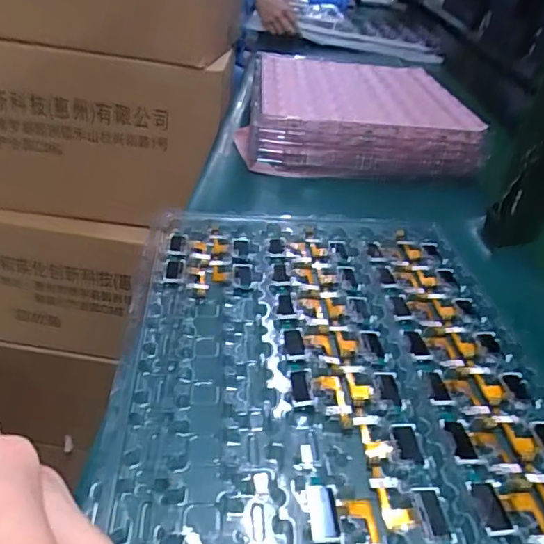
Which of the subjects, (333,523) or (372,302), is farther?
(372,302)

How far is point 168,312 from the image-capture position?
16.22 inches

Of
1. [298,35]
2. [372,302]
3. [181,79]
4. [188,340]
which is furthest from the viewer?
[298,35]

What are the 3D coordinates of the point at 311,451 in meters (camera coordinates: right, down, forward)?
(0.024, 0.108, 0.317)

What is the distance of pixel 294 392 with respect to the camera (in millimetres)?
348

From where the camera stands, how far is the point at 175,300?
42.6 cm

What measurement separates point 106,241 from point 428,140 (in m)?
0.509

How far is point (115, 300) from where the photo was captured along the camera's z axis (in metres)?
0.897

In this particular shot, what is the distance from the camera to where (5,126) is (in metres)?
0.784

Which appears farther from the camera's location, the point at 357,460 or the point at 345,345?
the point at 345,345

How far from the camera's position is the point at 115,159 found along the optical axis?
81.7 cm

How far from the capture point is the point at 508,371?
15.34 inches

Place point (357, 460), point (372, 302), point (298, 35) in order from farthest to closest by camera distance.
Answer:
point (298, 35)
point (372, 302)
point (357, 460)

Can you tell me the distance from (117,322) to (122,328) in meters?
0.015

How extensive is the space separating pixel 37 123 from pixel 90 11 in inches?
7.00

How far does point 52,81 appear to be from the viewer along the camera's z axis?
2.488ft

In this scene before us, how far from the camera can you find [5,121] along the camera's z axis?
77.7 centimetres

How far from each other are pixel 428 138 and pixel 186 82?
347 millimetres

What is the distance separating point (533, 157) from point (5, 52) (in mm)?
700

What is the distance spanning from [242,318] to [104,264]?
509mm

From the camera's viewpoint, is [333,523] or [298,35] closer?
[333,523]

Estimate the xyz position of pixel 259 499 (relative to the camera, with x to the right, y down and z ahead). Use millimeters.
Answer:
(-7, 124, 288)

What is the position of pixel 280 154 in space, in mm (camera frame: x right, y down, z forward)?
(11, -145, 654)
